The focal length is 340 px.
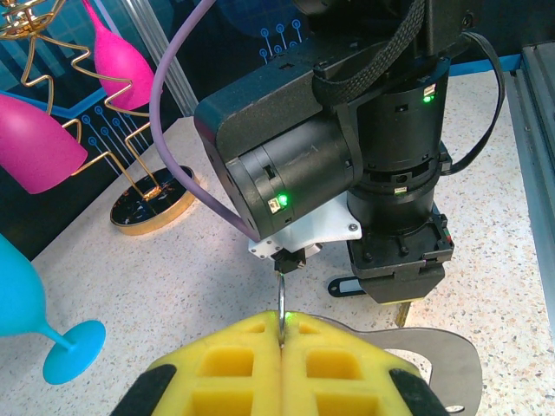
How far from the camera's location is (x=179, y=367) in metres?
0.064

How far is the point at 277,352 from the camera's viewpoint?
0.227 ft

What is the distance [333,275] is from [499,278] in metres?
0.146

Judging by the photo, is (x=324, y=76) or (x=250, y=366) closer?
(x=250, y=366)

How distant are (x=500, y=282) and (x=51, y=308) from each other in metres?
0.533

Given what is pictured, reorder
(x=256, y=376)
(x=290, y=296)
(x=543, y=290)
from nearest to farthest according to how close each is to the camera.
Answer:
(x=256, y=376)
(x=543, y=290)
(x=290, y=296)

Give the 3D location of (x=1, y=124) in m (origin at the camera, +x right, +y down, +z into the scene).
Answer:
(-0.298, -0.090, 0.361)

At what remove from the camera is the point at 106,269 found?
0.483 meters

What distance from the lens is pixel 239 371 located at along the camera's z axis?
74 mm

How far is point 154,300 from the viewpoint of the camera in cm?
40.4

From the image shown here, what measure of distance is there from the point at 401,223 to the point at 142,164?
1.497 feet

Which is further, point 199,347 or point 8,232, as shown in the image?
point 8,232

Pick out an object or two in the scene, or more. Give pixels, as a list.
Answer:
- keyring (281,304)

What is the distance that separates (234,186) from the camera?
5.69 inches

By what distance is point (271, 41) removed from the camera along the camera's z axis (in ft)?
2.344

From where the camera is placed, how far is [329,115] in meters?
0.148

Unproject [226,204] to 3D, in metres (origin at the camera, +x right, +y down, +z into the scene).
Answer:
(-0.075, -0.004, 0.503)

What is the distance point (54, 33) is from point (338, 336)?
0.768m
